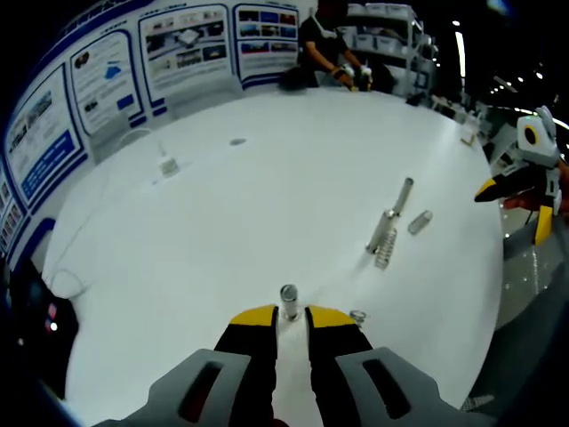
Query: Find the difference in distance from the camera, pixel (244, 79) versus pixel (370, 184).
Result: Roughly 56.6 in.
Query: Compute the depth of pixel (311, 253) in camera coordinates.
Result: It's 7.9 in away.
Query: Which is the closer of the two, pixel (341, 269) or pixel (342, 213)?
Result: Should be pixel (341, 269).
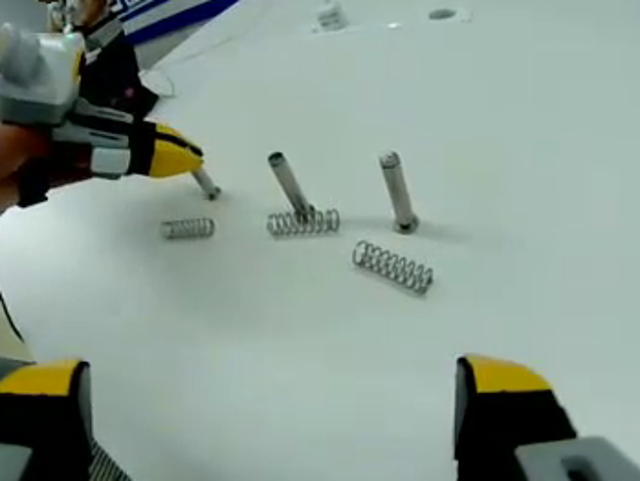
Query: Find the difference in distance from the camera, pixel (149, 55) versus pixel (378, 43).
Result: Roughly 112.7 in.
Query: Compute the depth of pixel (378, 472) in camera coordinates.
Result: It's 6.3 in away.
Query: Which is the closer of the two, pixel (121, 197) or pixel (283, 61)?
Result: Should be pixel (121, 197).
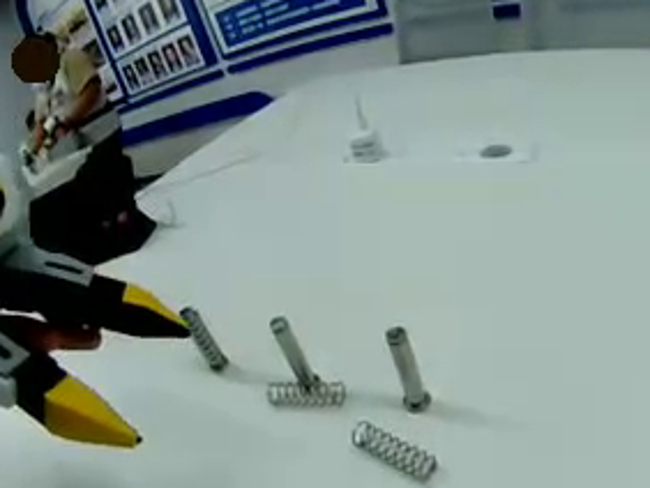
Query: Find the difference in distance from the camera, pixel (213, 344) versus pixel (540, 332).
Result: Roughly 2.7 in.
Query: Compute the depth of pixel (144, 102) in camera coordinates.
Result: It's 137.6 in away.
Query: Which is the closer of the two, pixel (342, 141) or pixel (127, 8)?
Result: Should be pixel (342, 141).
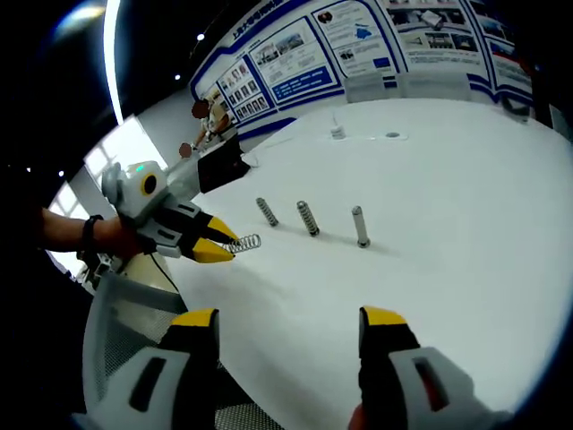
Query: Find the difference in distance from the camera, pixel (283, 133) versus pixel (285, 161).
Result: Roughly 12.8 in.
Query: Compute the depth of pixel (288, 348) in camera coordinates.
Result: It's 6.6 in away.
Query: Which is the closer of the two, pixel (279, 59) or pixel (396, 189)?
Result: Should be pixel (396, 189).
